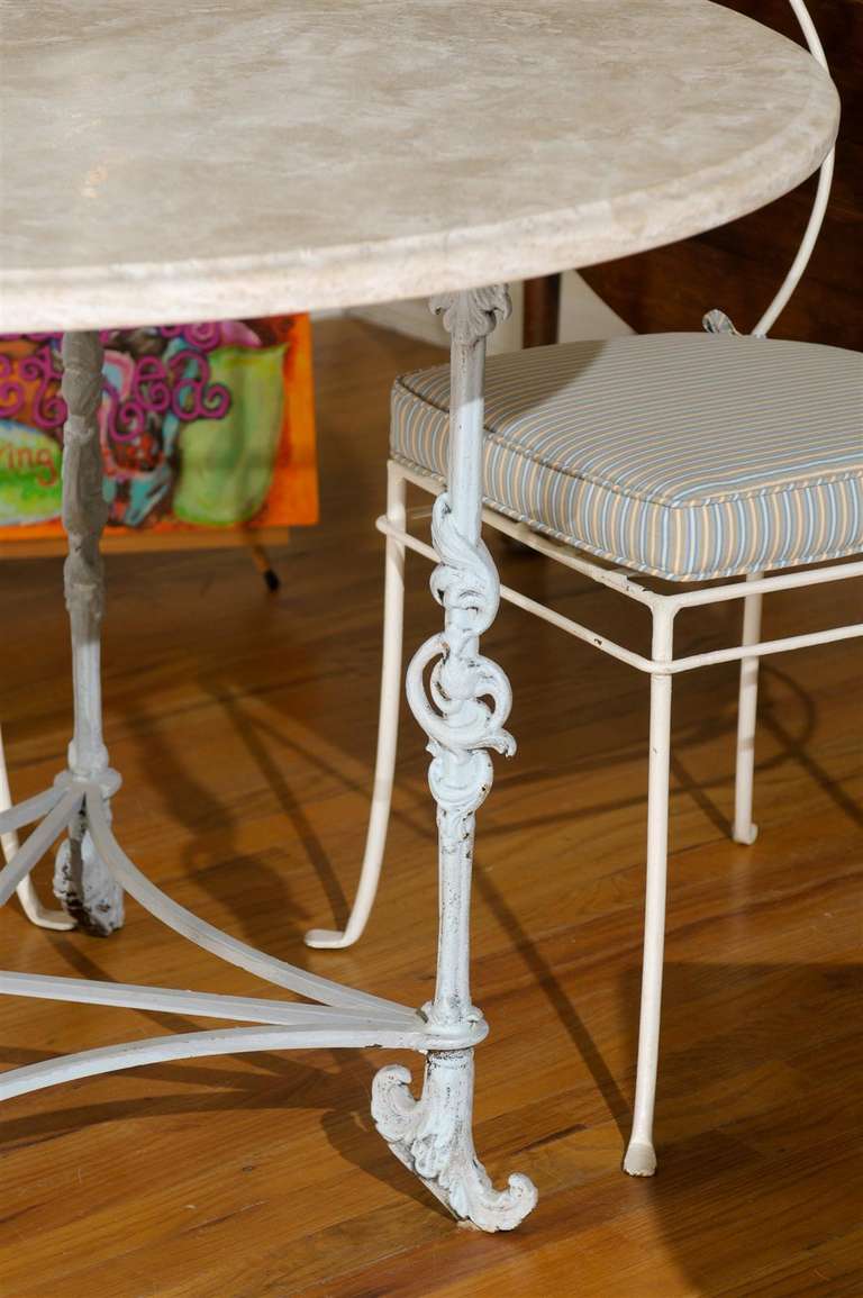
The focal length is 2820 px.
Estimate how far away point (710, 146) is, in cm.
177.0
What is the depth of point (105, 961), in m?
2.477
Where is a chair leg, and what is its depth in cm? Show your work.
Pixel: (654, 914)
Edges: (643, 1174), (662, 614)
Span in the image = √((662 - 643)² + (1174 - 614)²) = 560 px
Actual span ≈ 42.9 cm
Distance from the camera = focal length × actual span / span in the image = 2820 × 42.9 / 560 = 216.0 cm
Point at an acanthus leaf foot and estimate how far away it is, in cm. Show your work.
Pixel: (446, 1141)
Edges: (394, 1064), (505, 1230)
Span in the image = √((505 - 394)² + (1230 - 1064)²) = 200 px
Actual span ≈ 14.8 cm
Distance from the camera = focal length × actual span / span in the image = 2820 × 14.8 / 200 = 208.7 cm
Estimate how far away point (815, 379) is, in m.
2.279
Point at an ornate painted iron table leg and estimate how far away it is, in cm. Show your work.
Pixel: (455, 792)
Edges: (450, 1207), (469, 292)
Span in the image = √((469 - 450)² + (1207 - 292)²) = 915 px
Actual span ≈ 65.1 cm
Distance from the camera = focal length × actual span / span in the image = 2820 × 65.1 / 915 = 200.6 cm
